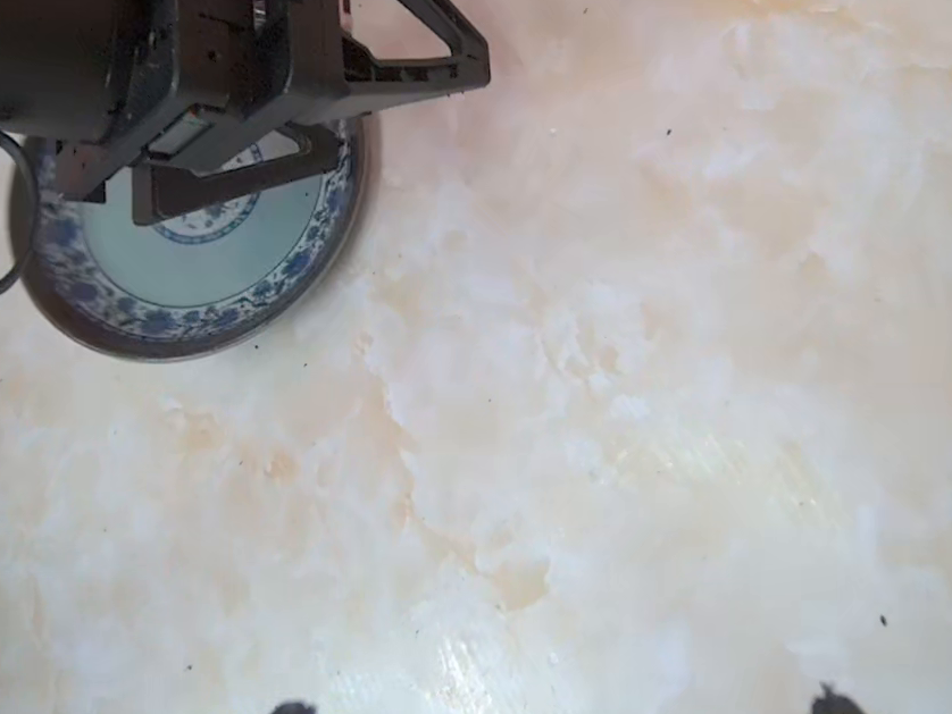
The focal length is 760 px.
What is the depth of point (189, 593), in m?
0.31
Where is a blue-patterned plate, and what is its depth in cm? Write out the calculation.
Pixel: (164, 292)
Endpoints: (28, 266), (351, 230)
Size in pixels = √((351 - 28)² + (266 - 230)²) = 325 px
Actual size ≈ 14.0 cm
Distance from the camera = focal length · actual size / size in pixels = 760 · 14.0 / 325 = 32.7 cm
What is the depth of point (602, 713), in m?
0.23
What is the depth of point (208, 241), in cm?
32.0
